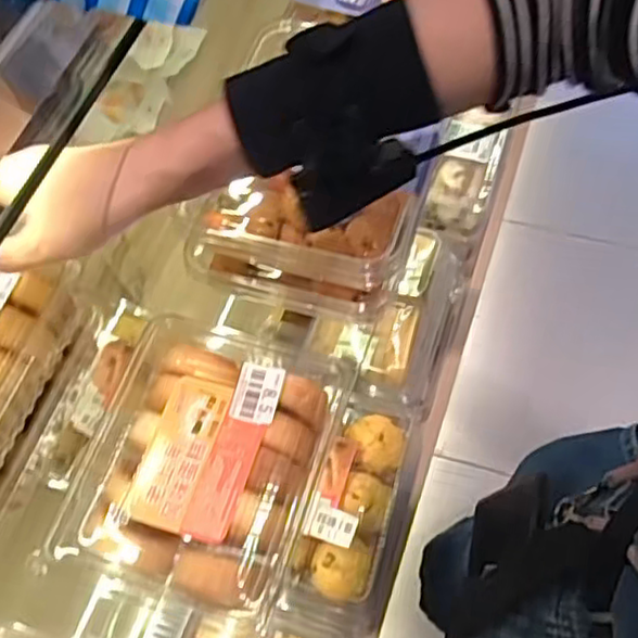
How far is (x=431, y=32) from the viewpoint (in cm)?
33.5

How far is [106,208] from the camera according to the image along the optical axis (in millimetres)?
352

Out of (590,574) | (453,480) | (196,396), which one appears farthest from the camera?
(453,480)

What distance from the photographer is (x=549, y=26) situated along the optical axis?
0.318 m

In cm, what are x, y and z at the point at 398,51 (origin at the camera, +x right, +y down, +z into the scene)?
(3.7, -12.4, 33.7)

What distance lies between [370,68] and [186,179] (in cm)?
10.1

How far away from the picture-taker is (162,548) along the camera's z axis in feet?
1.482

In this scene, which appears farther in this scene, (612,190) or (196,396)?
(612,190)

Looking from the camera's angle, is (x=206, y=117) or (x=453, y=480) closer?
(x=206, y=117)

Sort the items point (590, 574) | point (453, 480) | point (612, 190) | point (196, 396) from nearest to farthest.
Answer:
point (590, 574)
point (196, 396)
point (453, 480)
point (612, 190)

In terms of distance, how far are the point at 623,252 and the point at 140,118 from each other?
1152mm

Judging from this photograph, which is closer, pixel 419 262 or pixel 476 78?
pixel 476 78

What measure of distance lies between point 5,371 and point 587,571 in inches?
14.80

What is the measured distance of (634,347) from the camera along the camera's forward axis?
70.20 inches

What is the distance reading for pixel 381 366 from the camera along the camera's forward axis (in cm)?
78.7

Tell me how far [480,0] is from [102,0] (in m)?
0.165

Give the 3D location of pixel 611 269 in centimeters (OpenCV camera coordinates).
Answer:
(70.3, -11.9, 173.3)

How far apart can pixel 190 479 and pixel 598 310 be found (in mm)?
1519

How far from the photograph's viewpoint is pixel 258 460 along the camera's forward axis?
471 mm

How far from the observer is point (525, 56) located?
329 millimetres

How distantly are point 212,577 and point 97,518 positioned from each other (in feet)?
0.277

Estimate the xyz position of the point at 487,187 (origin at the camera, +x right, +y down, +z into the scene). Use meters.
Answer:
(0.219, -0.171, 0.939)

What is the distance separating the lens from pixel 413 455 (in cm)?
88.6
